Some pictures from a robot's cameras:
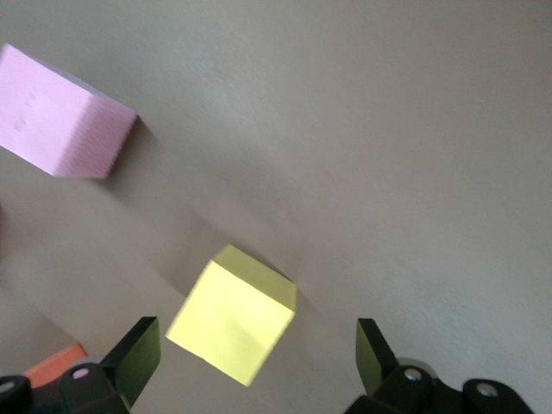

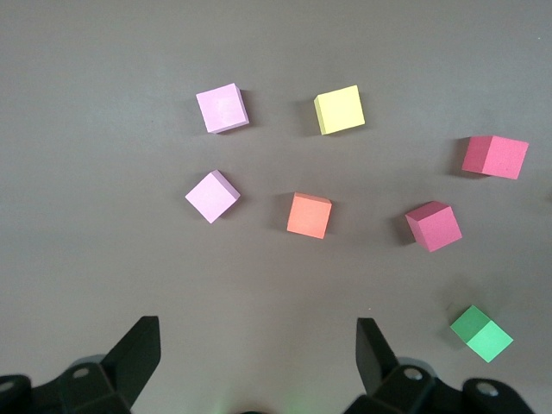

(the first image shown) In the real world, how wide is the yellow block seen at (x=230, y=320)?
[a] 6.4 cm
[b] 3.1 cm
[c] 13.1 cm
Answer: [a]
